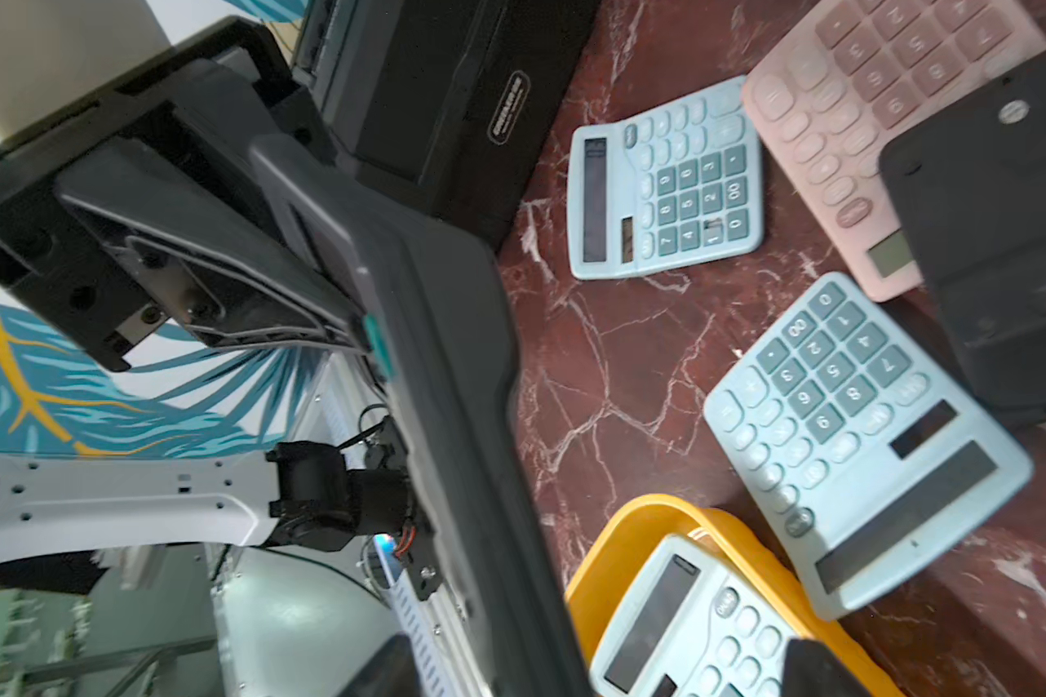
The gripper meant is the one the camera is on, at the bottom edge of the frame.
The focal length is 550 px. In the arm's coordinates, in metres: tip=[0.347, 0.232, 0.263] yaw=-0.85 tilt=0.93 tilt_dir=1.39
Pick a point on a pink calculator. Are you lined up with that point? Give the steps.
Pink calculator: at (885, 69)
Spot straight below the gripper: (599, 668)
Gap right in the picture ≈ 0.022 m
Gap up in the picture ≈ 0.225 m
Picture right, in the arm's axes = (cos(yaw), sin(yaw)) = (cos(-0.85), sin(-0.85)) = (0.660, -0.751)
Picture up, in the arm's axes = (-sin(yaw), cos(yaw)) = (0.751, 0.660)
Move = gap right × picture right + gap up × picture up = 0.022 × (0.660, -0.751) + 0.225 × (0.751, 0.660) = (0.183, 0.132) m
New position = tip + move = (0.347, 0.232) + (0.183, 0.132) = (0.530, 0.364) m
Distance to move = √(0.183² + 0.132²) = 0.226 m
Lined up (within 0.02 m)? 0.226 ≥ 0.02, so no
